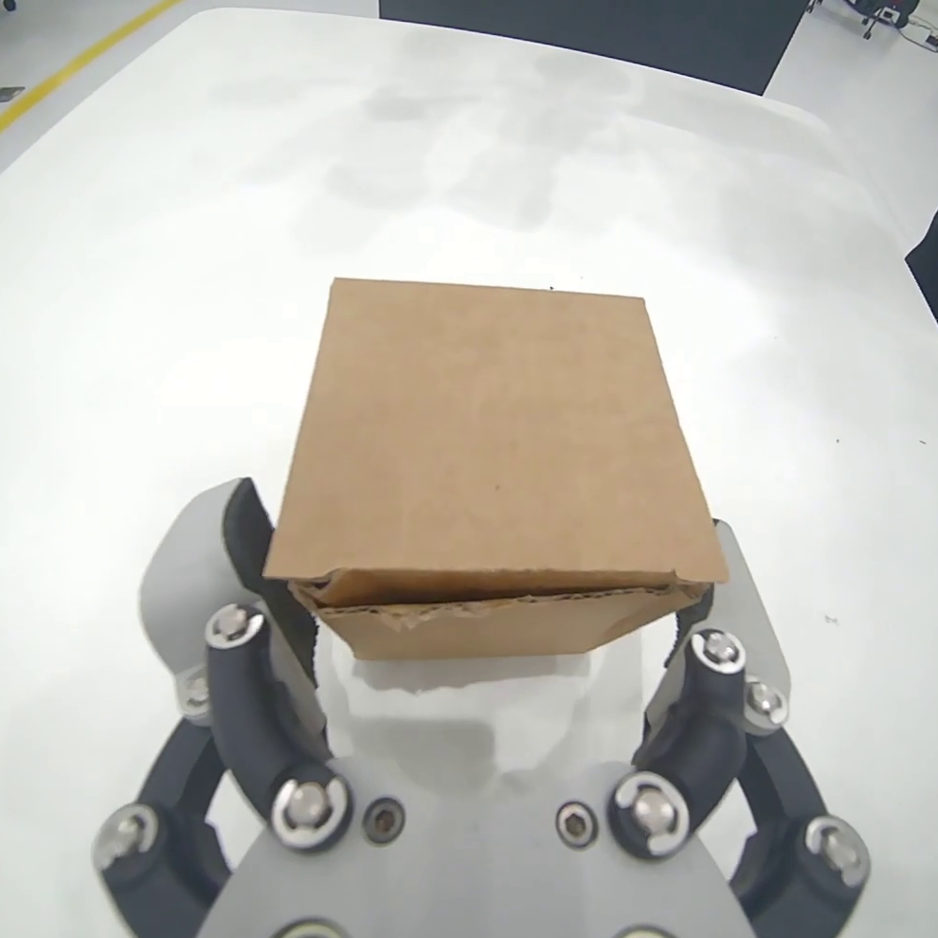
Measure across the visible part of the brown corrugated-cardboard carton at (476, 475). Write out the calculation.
Physical size ~ 7.9 cm
Edges: (292, 465), (701, 488)
Size in pixels = sqrt((701 - 292)**2 + (488 - 465)**2) = 410 px
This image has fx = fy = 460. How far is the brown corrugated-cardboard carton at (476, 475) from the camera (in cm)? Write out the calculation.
Depth = focal length * physical size / size in pixels = 460 * 7.9 / 410 = 8.9 cm
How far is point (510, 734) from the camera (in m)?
0.150
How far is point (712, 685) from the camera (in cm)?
7.8
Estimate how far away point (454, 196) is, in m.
0.270
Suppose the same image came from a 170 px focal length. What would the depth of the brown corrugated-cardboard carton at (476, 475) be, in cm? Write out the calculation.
Depth = focal length * physical size / size in pixels = 170 * 7.9 / 410 = 3.3 cm
